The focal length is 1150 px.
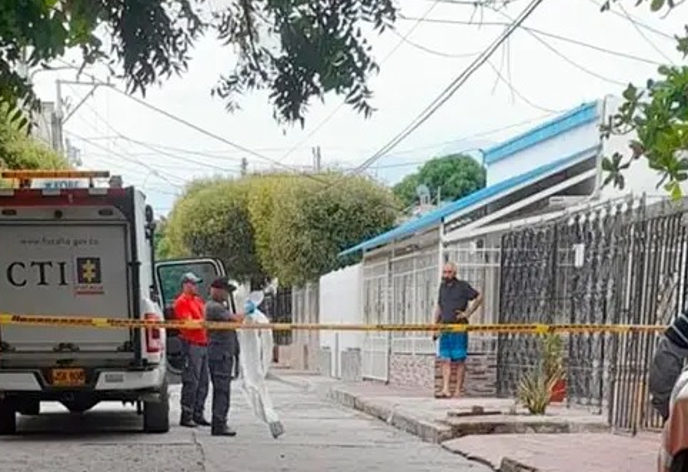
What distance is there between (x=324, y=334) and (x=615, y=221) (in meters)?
19.8

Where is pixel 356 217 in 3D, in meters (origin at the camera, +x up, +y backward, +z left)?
(0.52, -32.05, -0.34)

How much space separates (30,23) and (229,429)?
6.19 metres

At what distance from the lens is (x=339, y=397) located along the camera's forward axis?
781 inches

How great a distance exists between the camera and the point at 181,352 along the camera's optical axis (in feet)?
49.0

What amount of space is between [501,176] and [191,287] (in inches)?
573

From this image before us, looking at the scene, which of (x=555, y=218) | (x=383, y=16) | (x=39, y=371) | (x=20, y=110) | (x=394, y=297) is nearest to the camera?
(x=383, y=16)

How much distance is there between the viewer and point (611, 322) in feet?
40.9

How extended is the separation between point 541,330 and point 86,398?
4985 mm

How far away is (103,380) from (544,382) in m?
5.04

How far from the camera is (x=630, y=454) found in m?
9.93

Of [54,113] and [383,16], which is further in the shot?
[54,113]

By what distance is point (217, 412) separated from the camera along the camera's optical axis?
12.5 meters

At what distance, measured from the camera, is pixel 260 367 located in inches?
497

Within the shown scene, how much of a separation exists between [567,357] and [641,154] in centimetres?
696

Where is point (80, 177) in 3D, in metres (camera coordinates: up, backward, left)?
(0.65, -12.65, 2.91)

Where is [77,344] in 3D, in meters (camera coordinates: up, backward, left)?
(-1.15, -12.07, 2.81)

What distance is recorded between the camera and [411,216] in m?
37.0

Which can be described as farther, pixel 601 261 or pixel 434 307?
pixel 434 307

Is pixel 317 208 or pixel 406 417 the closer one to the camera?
pixel 406 417

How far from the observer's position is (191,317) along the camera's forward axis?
45.0 feet

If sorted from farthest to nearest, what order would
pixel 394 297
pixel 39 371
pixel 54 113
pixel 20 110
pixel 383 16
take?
pixel 54 113 > pixel 394 297 > pixel 39 371 > pixel 20 110 > pixel 383 16

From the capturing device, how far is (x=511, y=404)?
1457 centimetres
